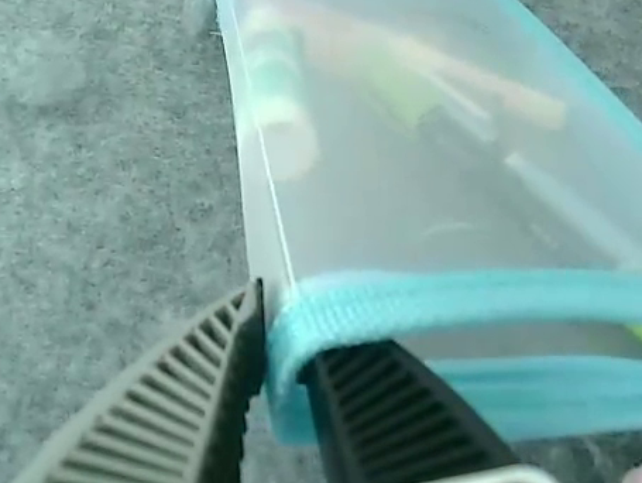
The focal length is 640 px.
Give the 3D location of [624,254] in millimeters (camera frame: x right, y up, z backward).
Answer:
(99, -4, -207)

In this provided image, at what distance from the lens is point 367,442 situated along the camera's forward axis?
3.52 inches

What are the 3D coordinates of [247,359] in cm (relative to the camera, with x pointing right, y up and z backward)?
(-1.3, -2.1, -11.4)

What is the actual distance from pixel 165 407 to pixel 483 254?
0.437 ft

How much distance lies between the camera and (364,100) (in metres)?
0.23

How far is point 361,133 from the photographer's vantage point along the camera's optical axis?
219mm

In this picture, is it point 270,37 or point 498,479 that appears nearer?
point 498,479

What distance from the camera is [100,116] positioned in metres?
0.24

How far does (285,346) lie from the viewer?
0.11 meters

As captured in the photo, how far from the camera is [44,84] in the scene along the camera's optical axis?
24.5 centimetres

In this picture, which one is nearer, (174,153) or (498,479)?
(498,479)

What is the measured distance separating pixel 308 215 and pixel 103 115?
10.0 cm

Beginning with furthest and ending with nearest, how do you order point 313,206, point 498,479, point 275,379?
point 313,206, point 275,379, point 498,479

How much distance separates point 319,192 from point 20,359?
11.1 cm

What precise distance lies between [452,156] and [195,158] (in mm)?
96

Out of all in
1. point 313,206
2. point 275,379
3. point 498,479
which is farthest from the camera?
point 313,206

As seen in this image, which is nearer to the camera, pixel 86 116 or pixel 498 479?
pixel 498 479

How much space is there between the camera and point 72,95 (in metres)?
0.24

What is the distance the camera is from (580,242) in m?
0.21

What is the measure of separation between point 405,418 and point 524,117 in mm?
174

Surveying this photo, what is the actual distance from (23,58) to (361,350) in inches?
8.04

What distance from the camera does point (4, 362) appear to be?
0.688ft

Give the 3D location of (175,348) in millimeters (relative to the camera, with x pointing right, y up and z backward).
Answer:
(-25, -18, -110)
